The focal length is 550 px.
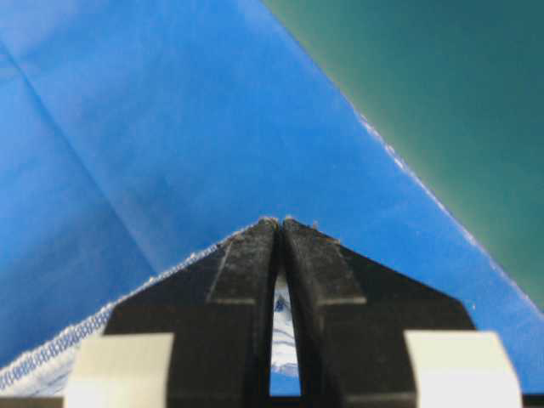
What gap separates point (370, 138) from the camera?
0.385 m

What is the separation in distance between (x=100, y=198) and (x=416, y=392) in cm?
32.7

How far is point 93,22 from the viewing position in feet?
1.432

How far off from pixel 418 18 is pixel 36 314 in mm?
343

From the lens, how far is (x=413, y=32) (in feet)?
1.377

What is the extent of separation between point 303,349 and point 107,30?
1.260 feet

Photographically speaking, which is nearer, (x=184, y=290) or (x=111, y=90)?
(x=184, y=290)

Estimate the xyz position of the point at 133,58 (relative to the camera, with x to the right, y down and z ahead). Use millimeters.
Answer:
(-103, -117, 421)

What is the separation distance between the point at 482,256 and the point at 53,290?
270 millimetres

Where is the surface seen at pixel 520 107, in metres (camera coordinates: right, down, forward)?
(0.173, -0.072, 0.379)

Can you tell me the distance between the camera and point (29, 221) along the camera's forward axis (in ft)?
1.203

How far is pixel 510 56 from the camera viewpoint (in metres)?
0.387

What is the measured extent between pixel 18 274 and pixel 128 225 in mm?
75

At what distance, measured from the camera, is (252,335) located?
86 millimetres

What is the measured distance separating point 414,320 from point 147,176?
31.8 cm

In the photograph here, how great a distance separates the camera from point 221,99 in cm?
40.2

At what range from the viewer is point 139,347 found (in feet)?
0.253

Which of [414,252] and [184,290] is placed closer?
[184,290]

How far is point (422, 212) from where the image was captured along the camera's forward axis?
1.184 ft

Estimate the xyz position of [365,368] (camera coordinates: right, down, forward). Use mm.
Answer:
(13, 22, 76)
